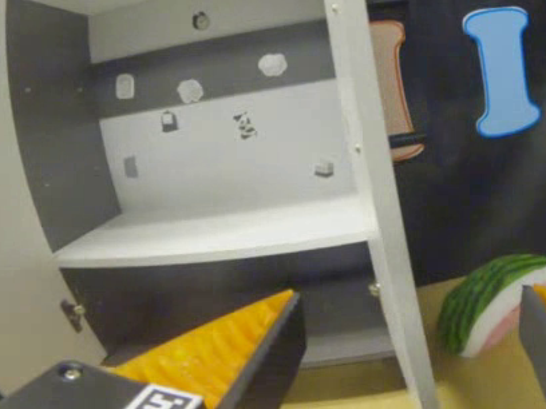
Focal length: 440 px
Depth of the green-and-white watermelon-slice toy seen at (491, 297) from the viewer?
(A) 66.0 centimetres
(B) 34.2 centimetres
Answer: (A)
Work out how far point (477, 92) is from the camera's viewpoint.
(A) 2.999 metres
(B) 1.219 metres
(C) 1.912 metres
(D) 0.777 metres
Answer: (D)
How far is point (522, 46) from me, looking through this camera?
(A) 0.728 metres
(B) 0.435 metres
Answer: (A)
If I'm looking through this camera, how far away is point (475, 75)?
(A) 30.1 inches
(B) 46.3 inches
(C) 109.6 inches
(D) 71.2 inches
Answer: (A)
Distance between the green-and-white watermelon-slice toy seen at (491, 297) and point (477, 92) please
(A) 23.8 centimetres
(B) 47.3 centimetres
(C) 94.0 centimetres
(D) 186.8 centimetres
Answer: (B)
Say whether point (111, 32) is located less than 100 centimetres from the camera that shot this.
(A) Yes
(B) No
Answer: (A)
